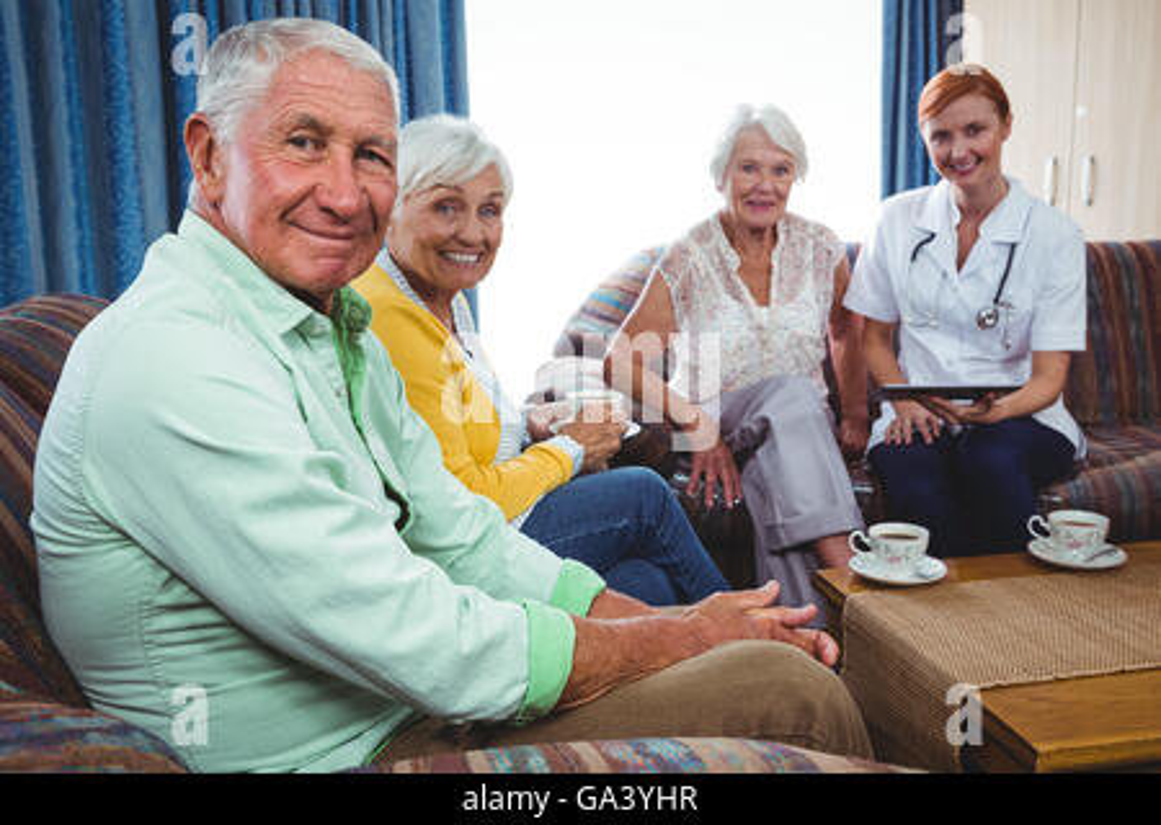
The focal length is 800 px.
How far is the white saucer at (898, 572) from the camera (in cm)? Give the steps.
Endpoints: (849, 566), (947, 572)
True size: about 16.3 cm
Size in the image = sqrt((947 - 849)^2 + (572 - 566)^2) = 98 px
Distance from the camera = focal length * true size / size in the image = 800 * 16.3 / 98 = 133.1 cm
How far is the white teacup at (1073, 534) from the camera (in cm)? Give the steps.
Endpoints: (1027, 526), (1108, 538)
True size: about 14.2 cm
Size in the image = sqrt((1108 - 1027)^2 + (538 - 526)^2) = 82 px
Distance from the camera = focal length * true size / size in the image = 800 * 14.2 / 82 = 138.5 cm
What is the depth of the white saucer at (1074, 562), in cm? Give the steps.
Endpoints: (1027, 552), (1127, 559)
True size: about 17.3 cm
Size in the image = sqrt((1127 - 1027)^2 + (559 - 552)^2) = 100 px
Distance from the camera = focal length * true size / size in the image = 800 * 17.3 / 100 = 138.4 cm
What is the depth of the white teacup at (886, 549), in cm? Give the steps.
Endpoints: (852, 542), (928, 549)
True size: about 12.8 cm
Size in the image = sqrt((928 - 852)^2 + (549 - 542)^2) = 76 px
Distance from the camera = focal length * true size / size in the image = 800 * 12.8 / 76 = 134.7 cm
